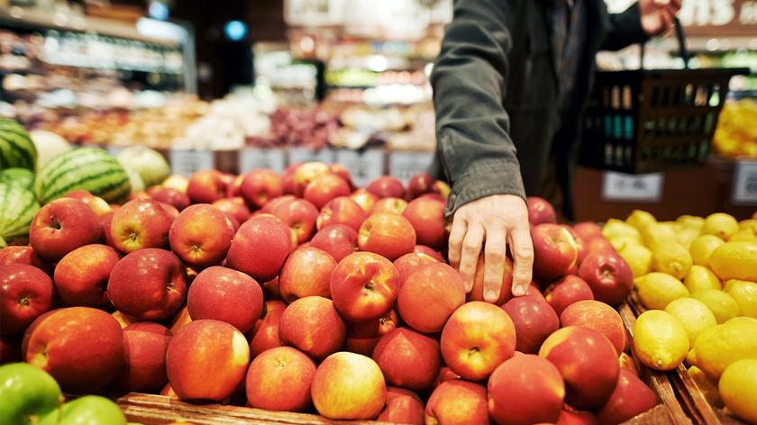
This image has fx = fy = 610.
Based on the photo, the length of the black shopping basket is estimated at 14.1in.
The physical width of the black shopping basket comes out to 9.6in.
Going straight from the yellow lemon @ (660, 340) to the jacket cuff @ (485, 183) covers 10.7in.
